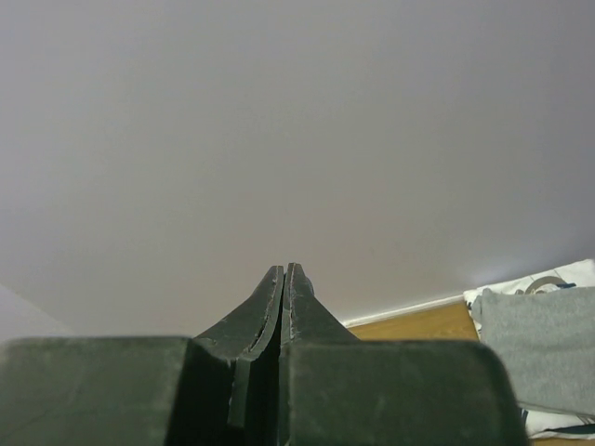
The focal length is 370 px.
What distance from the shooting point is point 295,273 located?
130 mm

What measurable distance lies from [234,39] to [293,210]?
0.902 ft

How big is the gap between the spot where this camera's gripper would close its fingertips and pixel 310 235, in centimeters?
50.9

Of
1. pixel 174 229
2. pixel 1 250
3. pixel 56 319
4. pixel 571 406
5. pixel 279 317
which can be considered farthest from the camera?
pixel 56 319

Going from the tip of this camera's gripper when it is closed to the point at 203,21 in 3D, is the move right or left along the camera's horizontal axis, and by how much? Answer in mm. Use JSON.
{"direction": "left", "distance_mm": 113}

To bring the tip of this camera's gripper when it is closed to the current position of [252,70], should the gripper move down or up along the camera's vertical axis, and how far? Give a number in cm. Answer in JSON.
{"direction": "up", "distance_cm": 22.4}

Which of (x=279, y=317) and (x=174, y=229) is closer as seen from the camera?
(x=279, y=317)

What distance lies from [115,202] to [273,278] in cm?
59.4

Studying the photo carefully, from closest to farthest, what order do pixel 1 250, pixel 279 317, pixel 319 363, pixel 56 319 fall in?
pixel 319 363 < pixel 279 317 < pixel 1 250 < pixel 56 319

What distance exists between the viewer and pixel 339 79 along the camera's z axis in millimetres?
484

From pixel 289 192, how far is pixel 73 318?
63.7 centimetres

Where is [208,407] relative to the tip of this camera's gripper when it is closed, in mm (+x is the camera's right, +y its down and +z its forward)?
(-5, 1, -108)

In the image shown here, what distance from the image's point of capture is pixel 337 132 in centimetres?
53.1

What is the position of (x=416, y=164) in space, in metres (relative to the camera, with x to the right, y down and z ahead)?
(0.177, -0.092, 0.558)

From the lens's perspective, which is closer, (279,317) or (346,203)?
(279,317)

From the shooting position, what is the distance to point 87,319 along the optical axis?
0.86 metres

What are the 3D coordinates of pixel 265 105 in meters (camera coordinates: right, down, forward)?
(-0.047, -0.167, 0.511)

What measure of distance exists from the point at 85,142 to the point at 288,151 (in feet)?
1.02

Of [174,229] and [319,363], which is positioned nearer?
[319,363]

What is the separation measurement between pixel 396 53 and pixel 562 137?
27.4 cm

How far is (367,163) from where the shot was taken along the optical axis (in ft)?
1.84

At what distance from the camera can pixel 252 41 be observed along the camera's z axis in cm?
45.9

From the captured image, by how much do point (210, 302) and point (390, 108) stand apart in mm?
540

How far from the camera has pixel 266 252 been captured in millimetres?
689

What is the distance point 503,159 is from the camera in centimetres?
54.5

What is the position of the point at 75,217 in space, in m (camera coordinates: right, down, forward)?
(-0.403, -0.014, 0.657)

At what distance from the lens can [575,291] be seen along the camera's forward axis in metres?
0.59
